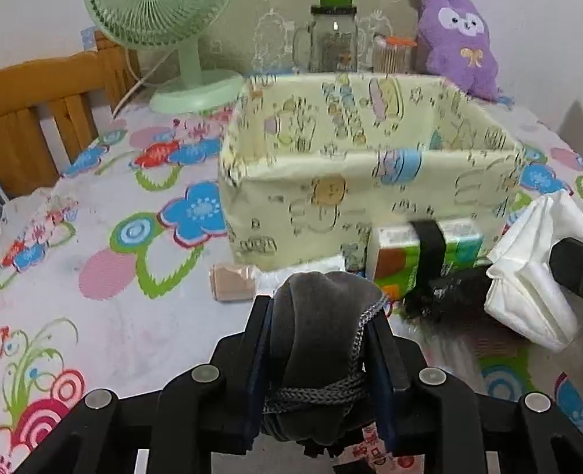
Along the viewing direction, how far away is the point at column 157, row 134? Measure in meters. 0.460 meters
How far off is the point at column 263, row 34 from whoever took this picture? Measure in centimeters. 59.8 centimeters
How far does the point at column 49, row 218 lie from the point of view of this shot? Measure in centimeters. 32.9 centimeters
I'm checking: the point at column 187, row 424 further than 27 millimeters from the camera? Yes
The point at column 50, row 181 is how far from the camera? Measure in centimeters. 76.6 centimeters
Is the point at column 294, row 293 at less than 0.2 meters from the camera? Yes
